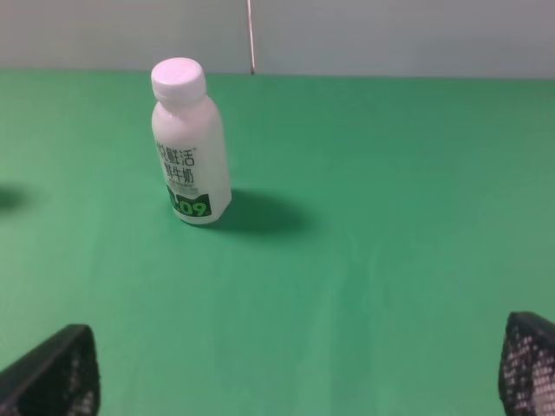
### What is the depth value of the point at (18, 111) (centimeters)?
64.6

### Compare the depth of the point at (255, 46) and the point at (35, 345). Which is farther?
point at (255, 46)

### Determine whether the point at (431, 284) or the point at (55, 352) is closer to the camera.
point at (55, 352)

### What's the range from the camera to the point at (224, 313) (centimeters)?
43.2

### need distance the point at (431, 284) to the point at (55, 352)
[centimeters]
38.5

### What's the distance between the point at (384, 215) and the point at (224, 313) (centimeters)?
18.3

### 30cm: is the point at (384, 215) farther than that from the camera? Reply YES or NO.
YES.

